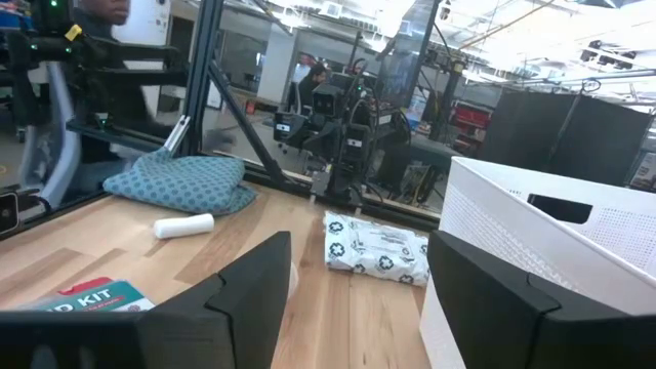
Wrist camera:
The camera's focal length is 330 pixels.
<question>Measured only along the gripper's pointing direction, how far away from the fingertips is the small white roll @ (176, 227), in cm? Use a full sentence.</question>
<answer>Along the gripper's pointing direction, the small white roll @ (176, 227) lies ahead of the fingertips by 31.5 centimeters.</answer>
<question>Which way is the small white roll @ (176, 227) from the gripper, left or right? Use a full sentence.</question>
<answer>To reach the small white roll @ (176, 227), the hand has to go left.</answer>
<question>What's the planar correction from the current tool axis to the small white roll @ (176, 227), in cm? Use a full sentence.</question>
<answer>Aligning the claw with the small white roll @ (176, 227) in gripper coordinates takes 22.3 centimeters left and 15.8 centimeters down.</answer>
